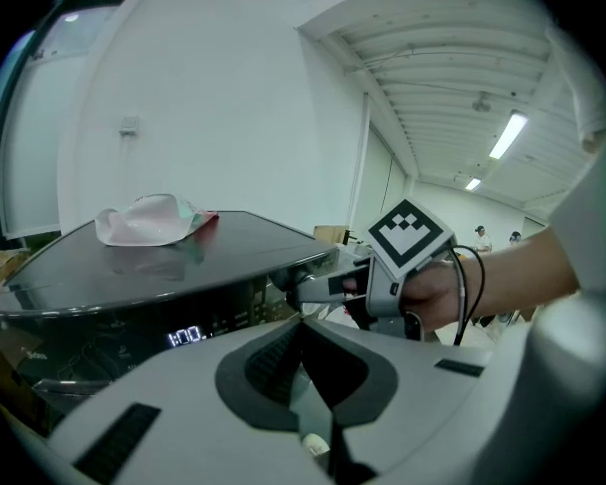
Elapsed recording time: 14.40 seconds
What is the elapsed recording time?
The elapsed recording time is 14.40 seconds.
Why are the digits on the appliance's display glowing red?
The digits on the display are not red; they glow white.
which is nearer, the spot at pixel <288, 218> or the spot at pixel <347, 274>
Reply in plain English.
Of the spot at pixel <288, 218> and the spot at pixel <347, 274>, the lower depth value goes to the spot at pixel <347, 274>.
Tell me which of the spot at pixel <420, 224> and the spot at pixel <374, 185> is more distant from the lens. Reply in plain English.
Measured from the camera, the farther of the spot at pixel <420, 224> and the spot at pixel <374, 185> is the spot at pixel <374, 185>.
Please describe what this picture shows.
In a white-walled room, a person's hand holds a gripper device beside a dark, glossy appliance with a lit digital display and a crumpled cloth on top, while other people are visible in the background.
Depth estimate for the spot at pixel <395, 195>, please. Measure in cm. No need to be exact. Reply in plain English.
Relative to the camera, the spot at pixel <395, 195> sits at a depth of 360 centimetres.
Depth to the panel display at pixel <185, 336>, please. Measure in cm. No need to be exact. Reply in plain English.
The distance from the camera to the panel display at pixel <185, 336> is 11 centimetres.
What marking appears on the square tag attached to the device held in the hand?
The tag bears a black-and-white pixelated pattern resembling a fiducial marker.
